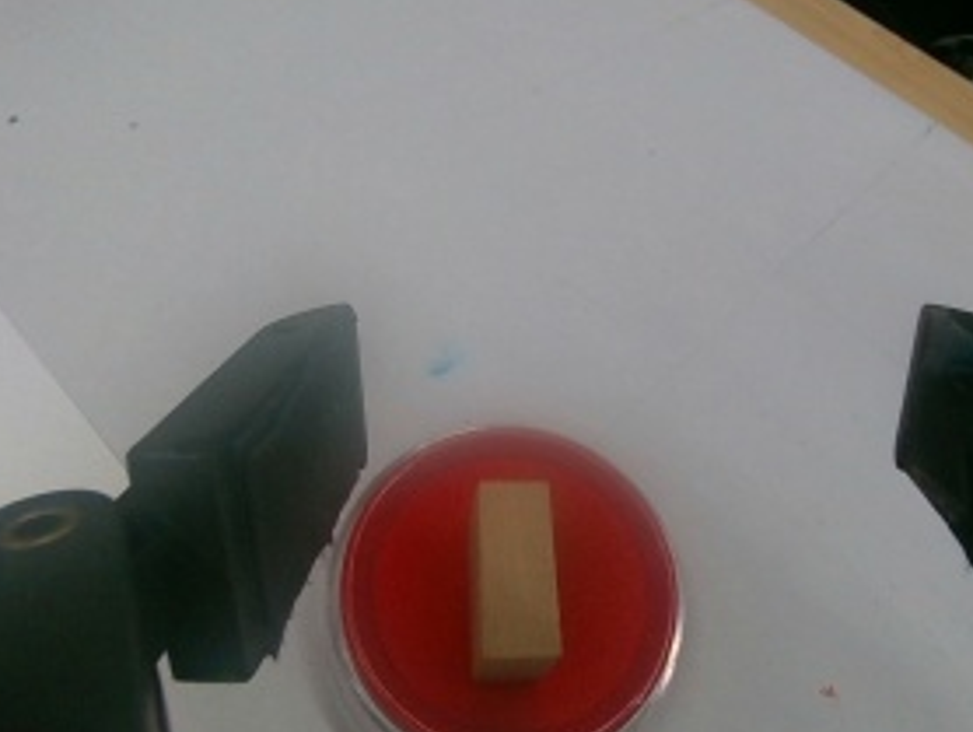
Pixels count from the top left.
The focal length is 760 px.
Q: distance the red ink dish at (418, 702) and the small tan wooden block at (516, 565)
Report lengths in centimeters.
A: 3.5 centimeters
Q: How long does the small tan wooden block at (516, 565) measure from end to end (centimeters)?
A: 3.7 centimeters
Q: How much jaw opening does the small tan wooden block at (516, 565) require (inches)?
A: 0.6 inches
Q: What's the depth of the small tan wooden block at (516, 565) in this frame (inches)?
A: 5.8 inches
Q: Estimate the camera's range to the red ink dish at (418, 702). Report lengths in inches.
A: 5.9 inches
